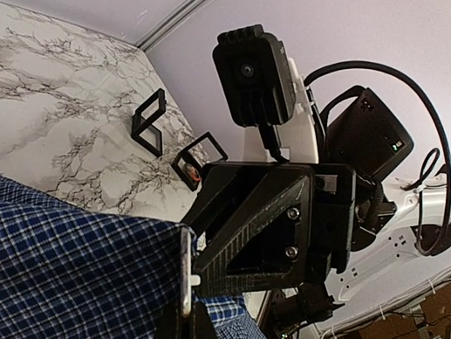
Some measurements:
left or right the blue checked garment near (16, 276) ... left
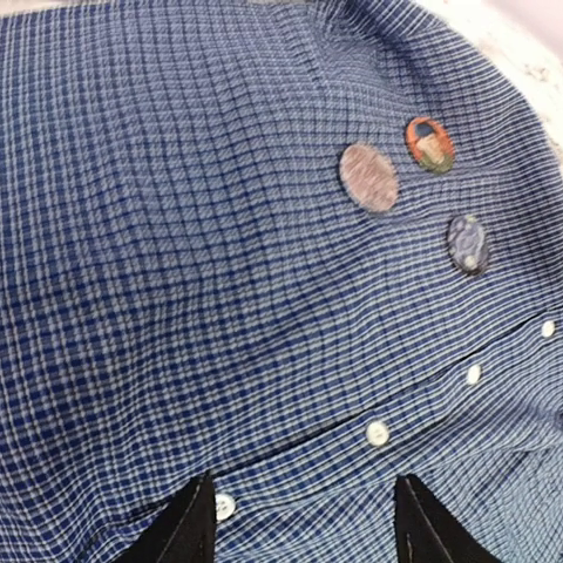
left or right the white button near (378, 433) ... right
